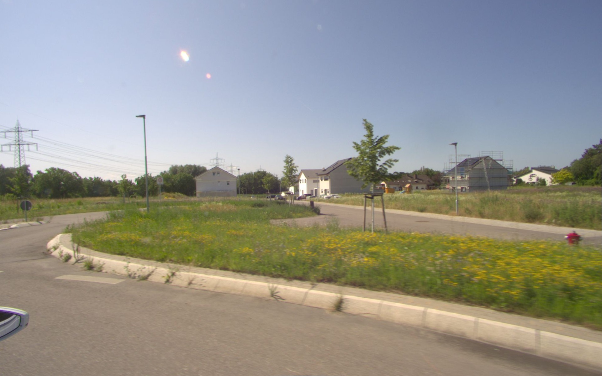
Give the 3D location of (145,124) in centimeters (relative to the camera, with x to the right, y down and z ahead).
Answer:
(-1050, -450, 2079)

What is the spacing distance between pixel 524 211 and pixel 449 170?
65724 mm

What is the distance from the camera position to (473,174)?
7343 centimetres

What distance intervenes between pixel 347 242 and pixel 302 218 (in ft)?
49.7

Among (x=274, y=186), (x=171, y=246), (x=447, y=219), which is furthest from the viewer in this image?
(x=274, y=186)

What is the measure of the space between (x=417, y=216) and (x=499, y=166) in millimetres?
65862

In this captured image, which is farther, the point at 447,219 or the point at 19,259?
the point at 447,219

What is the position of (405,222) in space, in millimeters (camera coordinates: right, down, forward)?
(6279, 1692, 18513)

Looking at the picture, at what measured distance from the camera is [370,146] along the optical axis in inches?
427

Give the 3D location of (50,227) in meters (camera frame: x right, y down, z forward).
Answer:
(-12.70, 1.62, 15.59)

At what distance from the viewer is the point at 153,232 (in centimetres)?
850

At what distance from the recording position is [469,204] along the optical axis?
2381 centimetres

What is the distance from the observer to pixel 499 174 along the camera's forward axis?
75.1 m

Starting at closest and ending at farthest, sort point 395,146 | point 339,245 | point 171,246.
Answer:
point 339,245 < point 171,246 < point 395,146

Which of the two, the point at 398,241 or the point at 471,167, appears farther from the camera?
the point at 471,167

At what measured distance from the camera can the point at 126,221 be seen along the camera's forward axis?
11.8 m

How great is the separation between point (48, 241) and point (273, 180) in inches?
1151

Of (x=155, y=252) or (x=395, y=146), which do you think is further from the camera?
(x=395, y=146)

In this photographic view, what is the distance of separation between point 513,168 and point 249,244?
286 ft

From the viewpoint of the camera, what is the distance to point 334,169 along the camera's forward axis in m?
68.4

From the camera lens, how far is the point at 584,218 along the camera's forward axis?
14.6m

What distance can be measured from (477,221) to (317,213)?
11.1 meters

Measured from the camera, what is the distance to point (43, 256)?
749cm
